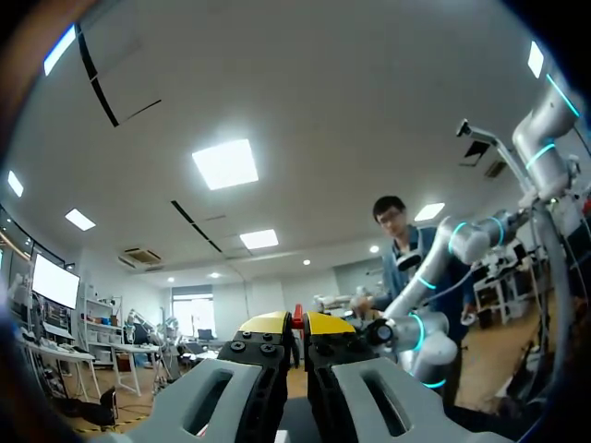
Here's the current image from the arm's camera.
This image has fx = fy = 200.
Which is at a greater distance from the camera, pixel (315, 251) or pixel (196, 215)?
pixel (315, 251)
whether pixel (349, 182) is farther from the viewer than pixel (414, 108)
Yes.
Tell me how far into the scene pixel (379, 181) sits, measured from the camera. Report lengths in m. Number only.
2.60
Would pixel (392, 96) be more than 0.7 m from the camera in this shot?
Yes.
So how far away from us is pixel (379, 114) in this picture (m)? Number only.
1.59
What is the Euclidean distance between pixel (379, 181) and pixel (392, 96) (m)? Number only.
1.37
